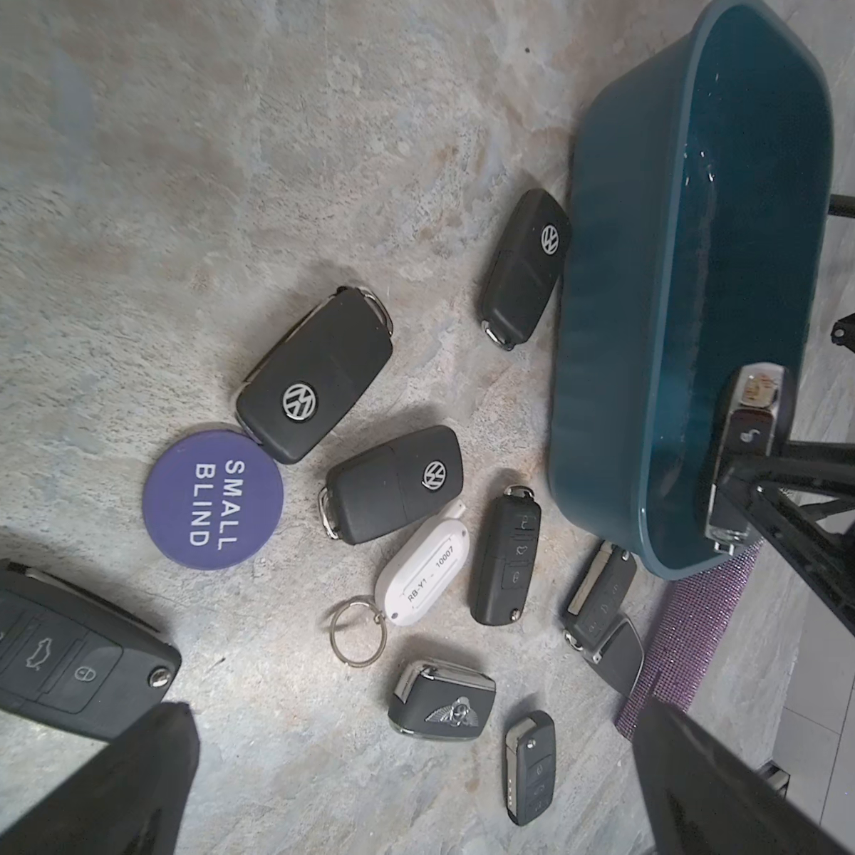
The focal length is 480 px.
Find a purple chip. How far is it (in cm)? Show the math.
Pixel: (211, 495)
Opposite edges: (164, 453), (259, 549)
Span in the image = sqrt((259 - 164)**2 + (549 - 453)**2) = 135 px
Actual span ~ 4.6 cm
Distance from the camera = focal length * actual span / span in the image = 480 * 4.6 / 135 = 16.4 cm
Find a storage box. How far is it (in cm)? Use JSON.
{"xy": [610, 310], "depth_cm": 22.3}
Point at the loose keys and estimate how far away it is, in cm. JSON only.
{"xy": [313, 378], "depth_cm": 16.8}
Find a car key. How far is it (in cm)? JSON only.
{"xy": [746, 444], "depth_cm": 23.7}
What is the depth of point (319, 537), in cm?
19.7
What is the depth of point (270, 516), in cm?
18.0
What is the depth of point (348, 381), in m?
0.176
